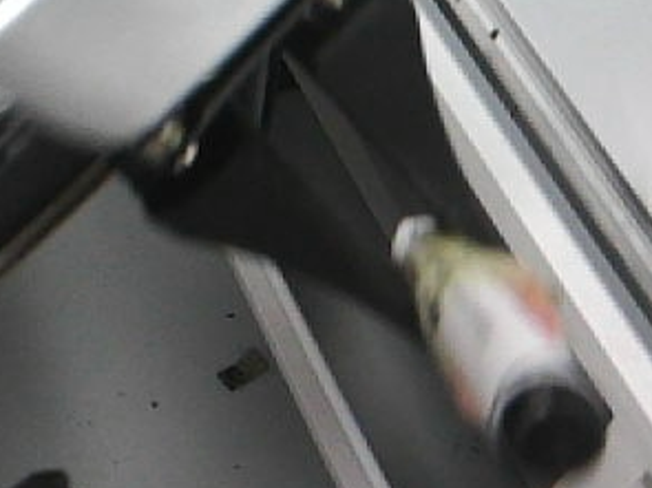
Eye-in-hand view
How far is the spot at (87, 171) from where the picture was taken in cm? Roughly is fine.
20 cm

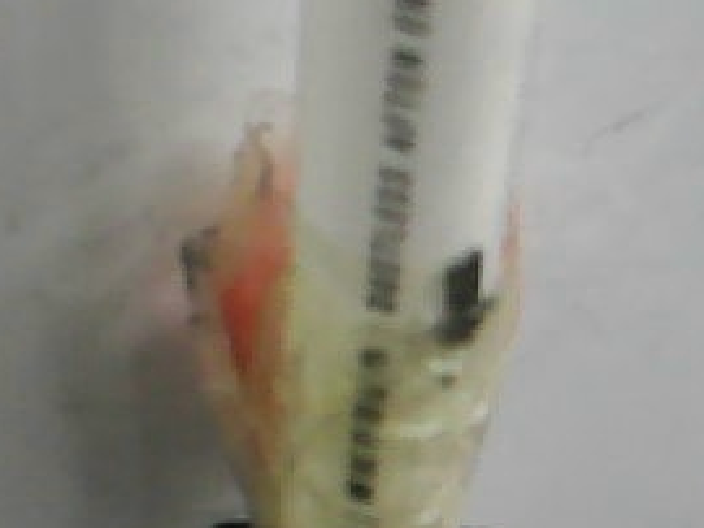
How far is the spot at (681, 227) from where the picture was taken in cm? Roughly is fine.
11 cm

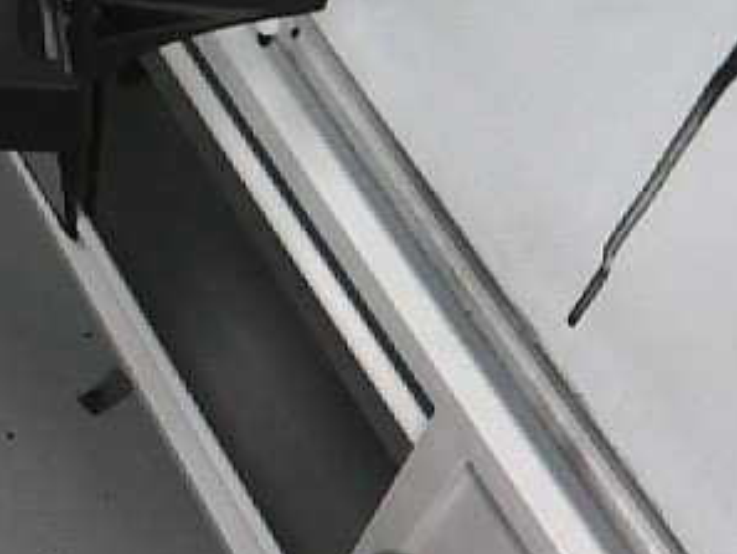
How far is the spot at (165, 485) from where the picture was taken in cm? Roughly is fine.
118 cm

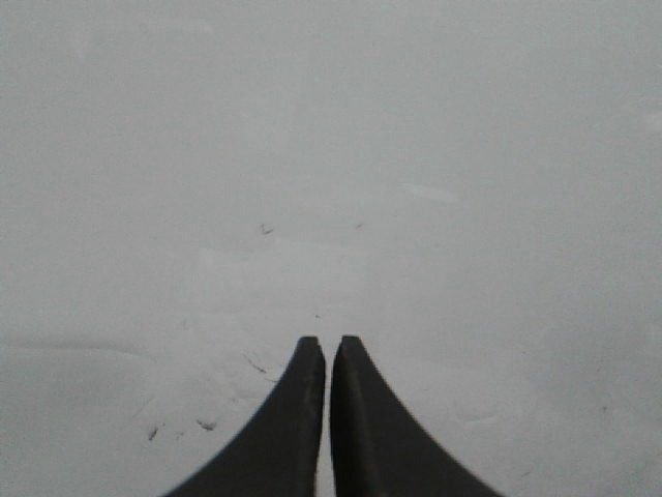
How far is the spot at (83, 209) from where the picture was taken in cm? Roughly is fine.
15 cm

